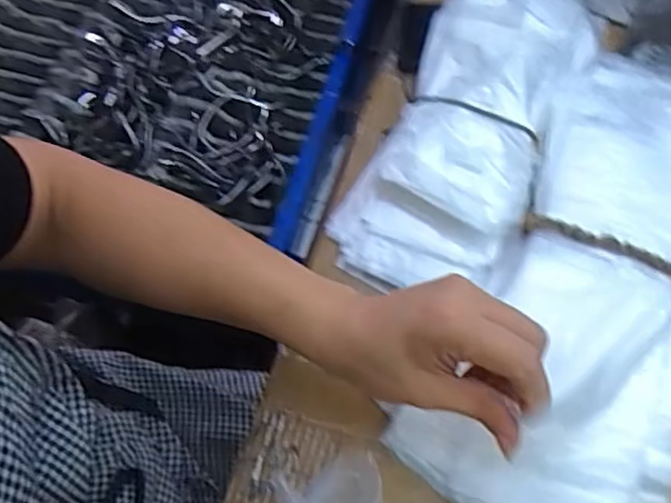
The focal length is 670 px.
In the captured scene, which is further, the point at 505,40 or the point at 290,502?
the point at 505,40

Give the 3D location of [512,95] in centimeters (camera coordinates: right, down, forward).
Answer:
(13.9, -12.3, 52.0)

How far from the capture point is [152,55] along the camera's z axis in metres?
0.861

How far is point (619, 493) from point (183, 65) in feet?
2.275

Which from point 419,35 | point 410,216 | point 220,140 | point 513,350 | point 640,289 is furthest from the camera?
point 220,140

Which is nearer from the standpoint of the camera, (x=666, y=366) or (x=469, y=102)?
(x=666, y=366)

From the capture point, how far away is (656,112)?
0.501 metres

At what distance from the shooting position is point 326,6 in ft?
3.111

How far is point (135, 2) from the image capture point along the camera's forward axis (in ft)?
3.108

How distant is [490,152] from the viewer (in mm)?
505

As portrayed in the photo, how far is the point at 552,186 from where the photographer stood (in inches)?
18.67

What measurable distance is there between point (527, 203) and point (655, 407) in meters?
0.165

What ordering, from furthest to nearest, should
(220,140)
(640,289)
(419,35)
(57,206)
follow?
1. (220,140)
2. (419,35)
3. (640,289)
4. (57,206)

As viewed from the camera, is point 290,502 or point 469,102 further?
point 469,102

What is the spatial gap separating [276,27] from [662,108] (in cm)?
51.6

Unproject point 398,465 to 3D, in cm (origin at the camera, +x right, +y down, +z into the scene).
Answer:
(4.1, 14.0, 43.5)

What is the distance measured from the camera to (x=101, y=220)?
0.390 meters

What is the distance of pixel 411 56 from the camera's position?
0.596 metres

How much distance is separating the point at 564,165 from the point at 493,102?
7.9 cm

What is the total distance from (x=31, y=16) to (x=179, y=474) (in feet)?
2.436

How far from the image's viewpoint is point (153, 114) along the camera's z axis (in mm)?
821

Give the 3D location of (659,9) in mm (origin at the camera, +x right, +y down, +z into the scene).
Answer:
(287, -215, 586)

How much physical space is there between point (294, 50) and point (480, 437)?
614 mm
